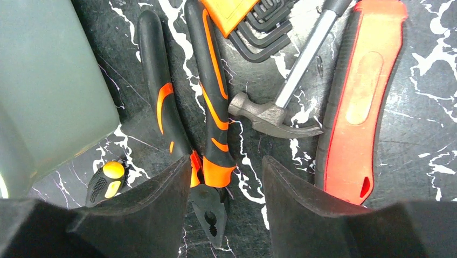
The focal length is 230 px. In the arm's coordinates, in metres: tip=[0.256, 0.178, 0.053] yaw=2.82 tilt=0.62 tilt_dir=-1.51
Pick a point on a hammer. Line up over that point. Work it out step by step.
Hammer: pixel (265, 115)
Going straight down, the gripper lands at: (239, 140)
Offset right in the image ≈ 0.021 m
Offset up in the image ≈ 0.025 m
Image right, in the arm's axes = (cos(yaw), sin(yaw)) = (cos(2.82), sin(2.82)) = (-0.949, 0.316)
Image up, in the arm's axes = (-sin(yaw), cos(yaw)) = (-0.316, -0.949)
Move = offset right × image right + offset up × image up = 0.021 × (-0.949, 0.316) + 0.025 × (-0.316, -0.949) = (-0.028, -0.017) m
Target = tip + move = (0.256, 0.178) + (-0.028, -0.017) = (0.228, 0.161) m
Length of the move = √((-0.028)² + (-0.017)²) = 0.033 m
Lined up already (within 0.02 m)? 0.033 ≥ 0.02, so no
